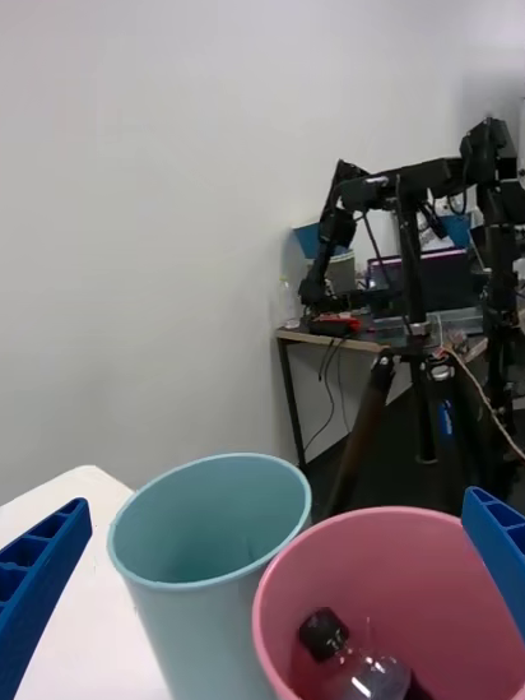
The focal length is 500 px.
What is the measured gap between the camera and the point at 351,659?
0.33 m

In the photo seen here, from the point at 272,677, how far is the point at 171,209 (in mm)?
1541

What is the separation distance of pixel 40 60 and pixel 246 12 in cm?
76.5

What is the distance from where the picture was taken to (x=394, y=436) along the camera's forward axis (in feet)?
7.84

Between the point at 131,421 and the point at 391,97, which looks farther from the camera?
the point at 391,97

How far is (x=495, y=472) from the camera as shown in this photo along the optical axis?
0.81m

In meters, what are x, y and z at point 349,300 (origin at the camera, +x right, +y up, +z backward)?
(0.199, 0.113, -1.146)

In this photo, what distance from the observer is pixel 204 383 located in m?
1.80

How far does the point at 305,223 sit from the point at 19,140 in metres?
1.07

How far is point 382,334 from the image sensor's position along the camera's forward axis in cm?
169.5

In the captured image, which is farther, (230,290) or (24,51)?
(230,290)

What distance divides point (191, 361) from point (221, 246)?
1.360 feet

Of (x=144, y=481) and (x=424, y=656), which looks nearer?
(x=424, y=656)

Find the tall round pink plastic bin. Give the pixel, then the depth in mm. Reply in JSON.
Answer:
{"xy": [395, 643], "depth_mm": 373}

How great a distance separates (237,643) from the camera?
34.5cm

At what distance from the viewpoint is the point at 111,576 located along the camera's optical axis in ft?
2.18

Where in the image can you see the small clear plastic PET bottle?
(357, 681)

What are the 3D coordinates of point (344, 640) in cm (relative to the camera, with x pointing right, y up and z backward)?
(5.6, -19.8, -33.2)

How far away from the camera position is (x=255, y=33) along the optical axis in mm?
1750
